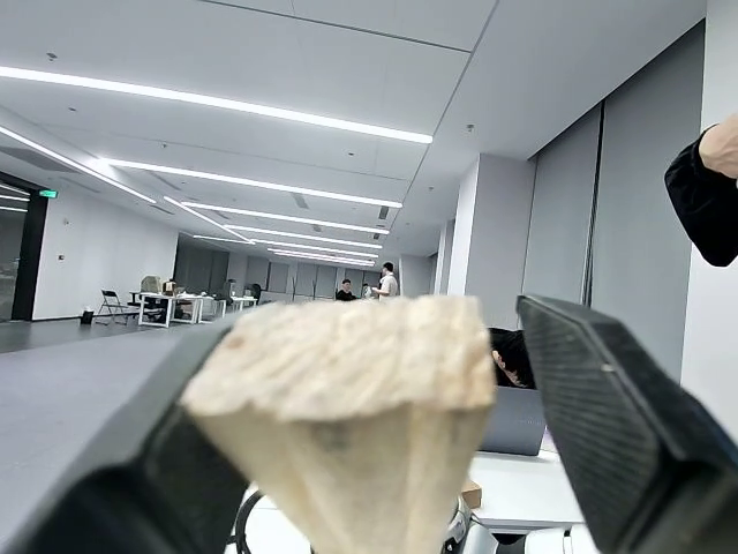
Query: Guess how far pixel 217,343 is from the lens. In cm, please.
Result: The depth of pixel 217,343 is 6.7 cm.
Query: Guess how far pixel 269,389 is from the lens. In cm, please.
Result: The depth of pixel 269,389 is 5.5 cm.
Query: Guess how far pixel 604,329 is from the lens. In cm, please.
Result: The depth of pixel 604,329 is 6.6 cm.
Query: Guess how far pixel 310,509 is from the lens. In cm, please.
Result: The depth of pixel 310,509 is 6.5 cm.
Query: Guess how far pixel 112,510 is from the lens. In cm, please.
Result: The depth of pixel 112,510 is 4.7 cm.
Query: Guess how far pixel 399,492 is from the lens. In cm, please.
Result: The depth of pixel 399,492 is 6.3 cm.
